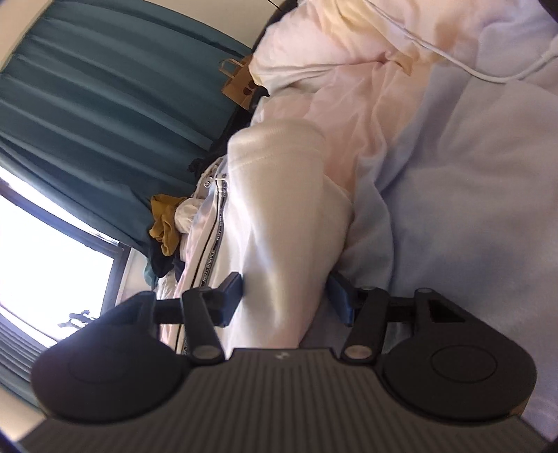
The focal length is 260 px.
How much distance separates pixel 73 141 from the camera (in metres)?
1.077

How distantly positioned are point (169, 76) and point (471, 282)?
1.675 m

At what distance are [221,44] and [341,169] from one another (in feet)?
5.515

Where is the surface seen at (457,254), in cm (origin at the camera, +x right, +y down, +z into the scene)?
(8.1, 1.7, 10.1)

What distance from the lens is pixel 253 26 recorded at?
4.051 feet

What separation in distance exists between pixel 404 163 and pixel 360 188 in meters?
0.034

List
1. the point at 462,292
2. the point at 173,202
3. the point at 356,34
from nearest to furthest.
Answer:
the point at 462,292, the point at 356,34, the point at 173,202

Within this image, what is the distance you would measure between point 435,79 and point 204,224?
0.365 meters

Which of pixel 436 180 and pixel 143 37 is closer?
pixel 436 180

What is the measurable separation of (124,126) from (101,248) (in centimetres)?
77.0

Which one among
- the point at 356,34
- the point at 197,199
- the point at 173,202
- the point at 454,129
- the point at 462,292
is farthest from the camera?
the point at 173,202

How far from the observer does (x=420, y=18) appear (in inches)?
5.57

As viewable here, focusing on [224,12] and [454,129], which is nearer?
[454,129]

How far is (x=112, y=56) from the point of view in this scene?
3.657 ft

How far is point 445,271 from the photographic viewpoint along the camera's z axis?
0.338 feet

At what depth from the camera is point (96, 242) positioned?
1334 millimetres

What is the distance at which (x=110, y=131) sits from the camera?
117.5 cm

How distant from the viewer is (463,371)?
4.1cm

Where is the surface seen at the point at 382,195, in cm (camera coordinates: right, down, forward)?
(6.1, -1.4, 15.3)

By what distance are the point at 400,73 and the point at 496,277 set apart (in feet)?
0.583

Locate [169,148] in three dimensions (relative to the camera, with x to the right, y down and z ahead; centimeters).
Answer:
(-64.0, -38.2, 132.2)

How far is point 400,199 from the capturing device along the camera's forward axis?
5.55 inches

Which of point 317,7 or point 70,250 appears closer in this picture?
point 317,7
